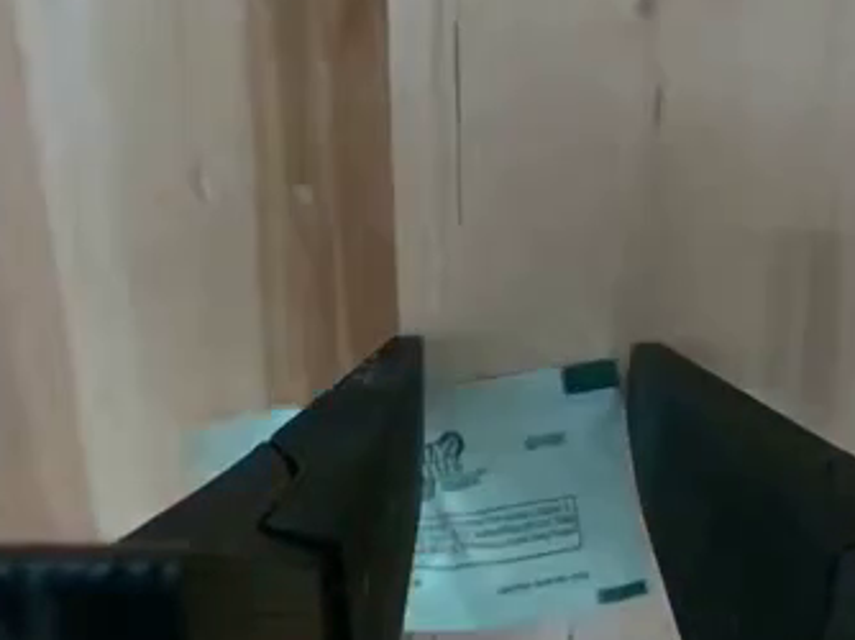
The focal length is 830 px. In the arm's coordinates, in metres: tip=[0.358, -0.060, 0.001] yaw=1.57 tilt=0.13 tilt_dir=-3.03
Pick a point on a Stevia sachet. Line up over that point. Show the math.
Stevia sachet: at (508, 526)
Spot straight below the gripper: (534, 365)
Offset right in the picture ≈ -0.003 m
Offset up in the picture ≈ -0.025 m
Picture right, in the arm's axes = (cos(yaw), sin(yaw)) = (cos(1.57), sin(1.57)) = (0.001, 1.000)
Picture up, in the arm's axes = (-sin(yaw), cos(yaw)) = (-1.000, 0.001)
Move = offset right * picture right + offset up * picture up = -0.003 * (0.001, 1.000) + (-0.025) * (-1.000, 0.001) = (0.025, -0.003) m
New position = tip + move = (0.358, -0.060) + (0.025, -0.003) = (0.383, -0.063) m
Distance to move = sqrt(0.025^2 + (-0.003)^2) = 0.025 m
Already lined up (within 0.02 m)? 0.025 >= 0.02, so no
